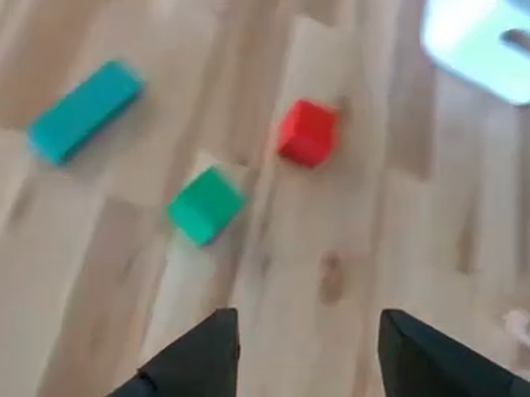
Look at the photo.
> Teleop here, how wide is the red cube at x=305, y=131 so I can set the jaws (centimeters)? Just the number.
3.9
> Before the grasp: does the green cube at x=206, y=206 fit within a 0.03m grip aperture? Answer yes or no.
no
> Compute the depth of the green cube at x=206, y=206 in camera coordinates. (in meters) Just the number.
0.293
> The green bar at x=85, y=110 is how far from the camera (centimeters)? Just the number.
29.8
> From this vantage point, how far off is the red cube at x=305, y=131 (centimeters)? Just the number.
33.3
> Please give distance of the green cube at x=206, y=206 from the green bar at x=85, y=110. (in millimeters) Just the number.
90
